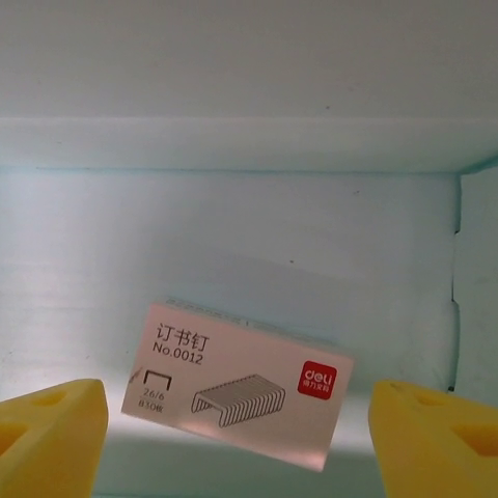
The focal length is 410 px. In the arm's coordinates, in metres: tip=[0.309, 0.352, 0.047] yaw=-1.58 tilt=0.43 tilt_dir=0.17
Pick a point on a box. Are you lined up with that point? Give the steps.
Box: at (219, 378)
Going straight down, the gripper lands at: (241, 382)
Error right in the image: about -0.006 m
Error up in the image: about 0.001 m
Image right, in the arm's axes = (cos(yaw), sin(yaw)) = (cos(-1.58), sin(-1.58)) = (-0.009, -1.000)
Image up, in the arm's axes = (-sin(yaw), cos(yaw)) = (1.000, -0.009)
Move = error right * image right + error up * image up = -0.006 * (-0.009, -1.000) + 0.001 * (1.000, -0.009) = (0.001, 0.006) m
Goal = tip + move = (0.309, 0.352) + (0.001, 0.006) = (0.310, 0.358) m
Length of the move = sqrt(0.001^2 + 0.006^2) = 0.006 m
Lined up (within 0.02 m)? 0.006 < 0.02, so yes
